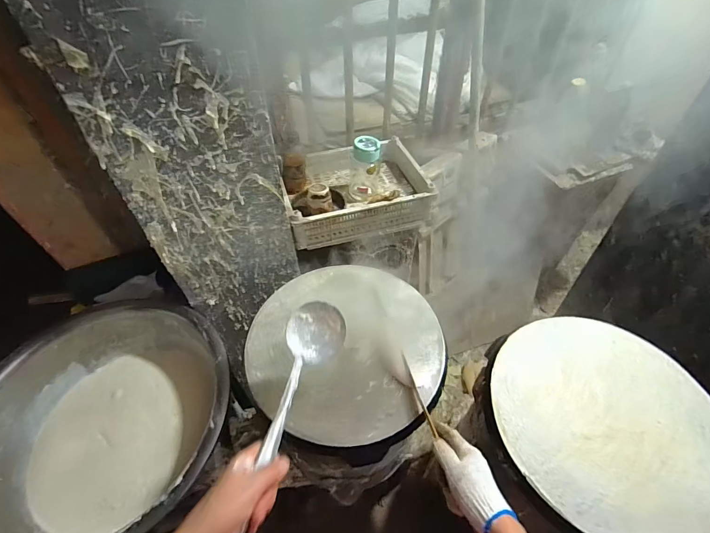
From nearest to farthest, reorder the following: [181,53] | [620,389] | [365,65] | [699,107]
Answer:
[181,53]
[620,389]
[699,107]
[365,65]

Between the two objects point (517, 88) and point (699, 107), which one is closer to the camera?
point (699, 107)

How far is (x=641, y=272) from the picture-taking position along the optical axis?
1.122 m

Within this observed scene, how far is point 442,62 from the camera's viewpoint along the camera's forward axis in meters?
1.048

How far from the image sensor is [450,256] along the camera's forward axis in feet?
4.910

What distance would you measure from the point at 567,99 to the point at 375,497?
151.4cm

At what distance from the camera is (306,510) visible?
1229 mm

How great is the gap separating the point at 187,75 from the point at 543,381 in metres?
0.786

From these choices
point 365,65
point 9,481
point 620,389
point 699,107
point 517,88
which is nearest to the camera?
point 620,389

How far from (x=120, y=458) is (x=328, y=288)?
58.0 cm

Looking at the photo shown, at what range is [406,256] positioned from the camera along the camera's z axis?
3.387 feet

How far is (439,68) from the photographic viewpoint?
1.065m

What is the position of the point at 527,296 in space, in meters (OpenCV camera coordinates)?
(0.741, 0.126, 1.530)

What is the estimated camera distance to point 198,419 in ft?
3.030

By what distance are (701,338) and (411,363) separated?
0.964 meters

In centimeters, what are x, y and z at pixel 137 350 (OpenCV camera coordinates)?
(-57.6, 22.1, 95.9)

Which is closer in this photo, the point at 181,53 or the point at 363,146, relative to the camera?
the point at 181,53

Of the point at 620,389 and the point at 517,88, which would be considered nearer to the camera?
the point at 620,389

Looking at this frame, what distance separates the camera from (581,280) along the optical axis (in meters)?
1.363

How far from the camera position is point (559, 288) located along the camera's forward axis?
72.52 inches

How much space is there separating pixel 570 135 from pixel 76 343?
5.281ft

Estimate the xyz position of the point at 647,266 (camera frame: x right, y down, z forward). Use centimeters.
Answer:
(90.6, 0.0, 110.0)

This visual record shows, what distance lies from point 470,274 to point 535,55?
826 mm
